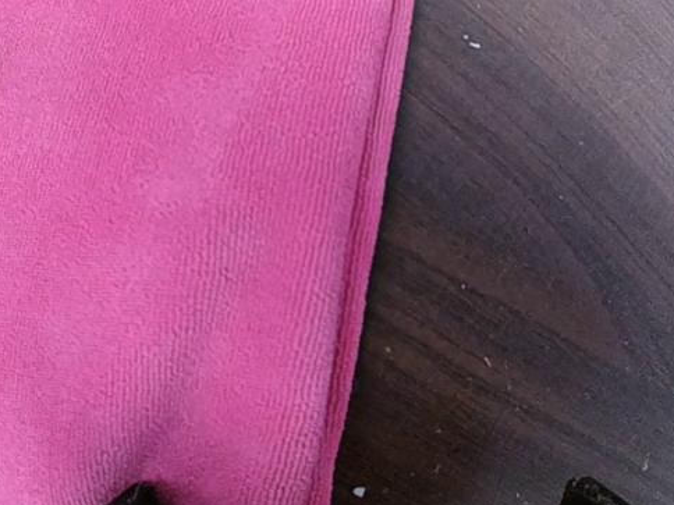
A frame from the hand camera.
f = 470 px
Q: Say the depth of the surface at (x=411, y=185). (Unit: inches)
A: 4.6 inches
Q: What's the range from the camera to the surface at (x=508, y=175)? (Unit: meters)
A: 0.120 meters
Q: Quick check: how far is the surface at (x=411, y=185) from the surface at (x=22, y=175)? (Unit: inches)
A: 3.7 inches
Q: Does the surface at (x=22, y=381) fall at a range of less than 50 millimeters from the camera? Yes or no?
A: no
